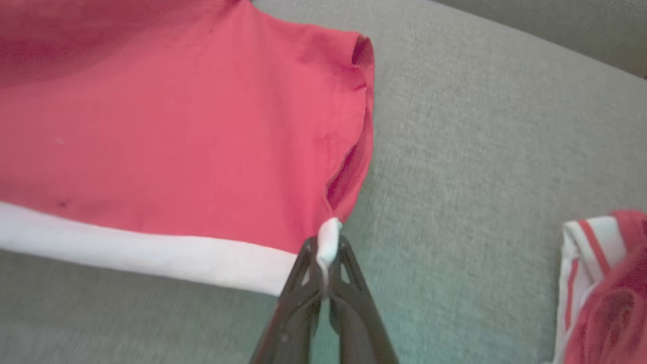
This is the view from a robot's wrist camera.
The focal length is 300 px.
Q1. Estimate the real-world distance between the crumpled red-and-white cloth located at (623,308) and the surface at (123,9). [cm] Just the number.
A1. 28.4

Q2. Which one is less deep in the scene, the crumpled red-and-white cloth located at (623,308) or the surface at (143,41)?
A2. crumpled red-and-white cloth located at (623,308)

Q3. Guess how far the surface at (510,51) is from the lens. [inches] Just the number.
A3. 9.2

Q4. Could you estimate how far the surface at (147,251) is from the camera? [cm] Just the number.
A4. 12.5

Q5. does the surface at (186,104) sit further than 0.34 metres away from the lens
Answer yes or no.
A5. no

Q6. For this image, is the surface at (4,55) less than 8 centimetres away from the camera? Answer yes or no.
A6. no

